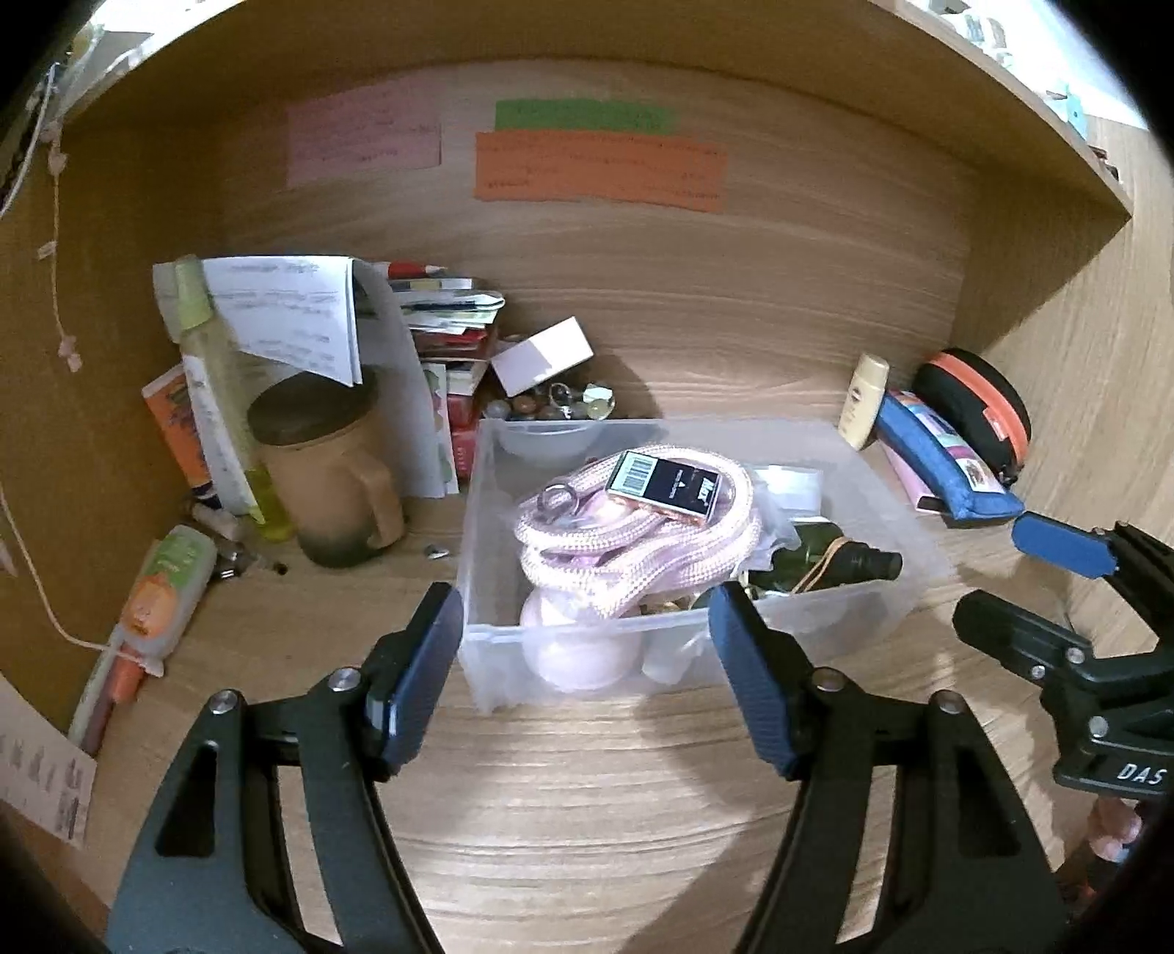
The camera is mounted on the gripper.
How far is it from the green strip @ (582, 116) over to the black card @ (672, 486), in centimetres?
That's roughly 30.2 cm.
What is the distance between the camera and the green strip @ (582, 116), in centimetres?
Maybe 27.5 cm.
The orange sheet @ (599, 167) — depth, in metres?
Somewhere near 0.303 m.
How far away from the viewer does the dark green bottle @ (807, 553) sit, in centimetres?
Roughly 20.5 cm from the viewpoint.
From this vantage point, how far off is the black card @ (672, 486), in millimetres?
Roughly 200 mm.
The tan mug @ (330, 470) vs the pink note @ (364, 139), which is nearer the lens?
The tan mug is the nearer one.
